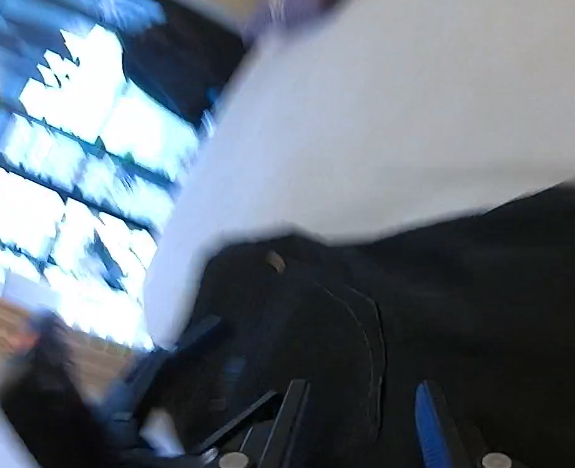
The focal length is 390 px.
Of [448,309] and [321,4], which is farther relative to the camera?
[321,4]

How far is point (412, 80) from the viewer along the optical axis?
0.322 m

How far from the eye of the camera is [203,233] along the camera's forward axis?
2.150ft

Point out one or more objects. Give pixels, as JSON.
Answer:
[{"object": "bright window", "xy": [39, 152]}]

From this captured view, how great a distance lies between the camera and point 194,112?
189.9 centimetres

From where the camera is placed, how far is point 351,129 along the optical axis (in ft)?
1.223

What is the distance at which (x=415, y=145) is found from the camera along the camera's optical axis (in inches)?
10.85

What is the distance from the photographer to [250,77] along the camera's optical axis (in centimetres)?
100.0

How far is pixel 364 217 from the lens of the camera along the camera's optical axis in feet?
0.952

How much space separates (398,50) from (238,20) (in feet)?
6.826

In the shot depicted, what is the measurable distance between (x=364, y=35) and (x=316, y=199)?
0.280 metres

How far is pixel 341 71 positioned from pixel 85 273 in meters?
3.069

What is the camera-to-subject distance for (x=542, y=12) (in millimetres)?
219

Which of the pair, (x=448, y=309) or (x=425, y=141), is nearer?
(x=448, y=309)

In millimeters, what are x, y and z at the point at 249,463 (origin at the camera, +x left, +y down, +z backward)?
(10, 50, -73)

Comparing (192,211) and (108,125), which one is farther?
(108,125)

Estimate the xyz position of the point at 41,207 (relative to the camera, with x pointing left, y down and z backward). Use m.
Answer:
(2.059, -0.291, -2.679)

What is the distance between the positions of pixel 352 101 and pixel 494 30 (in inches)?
6.92
